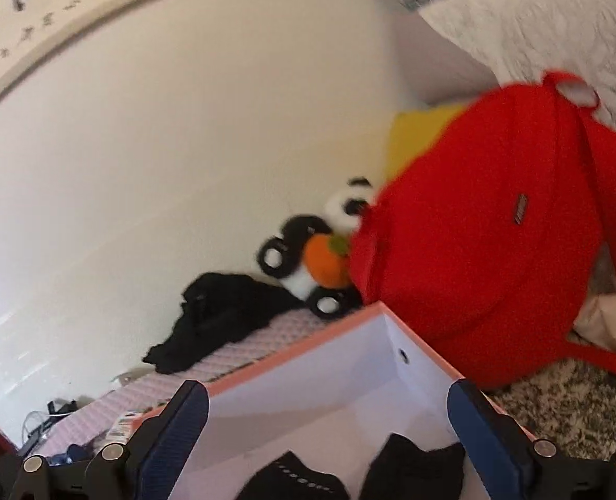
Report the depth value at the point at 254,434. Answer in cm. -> 36.3 centimetres
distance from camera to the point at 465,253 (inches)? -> 14.0 inches
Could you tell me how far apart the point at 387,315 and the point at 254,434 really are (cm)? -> 23.0 centimetres
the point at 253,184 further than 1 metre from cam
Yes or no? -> no
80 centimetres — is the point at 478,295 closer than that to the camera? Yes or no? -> yes
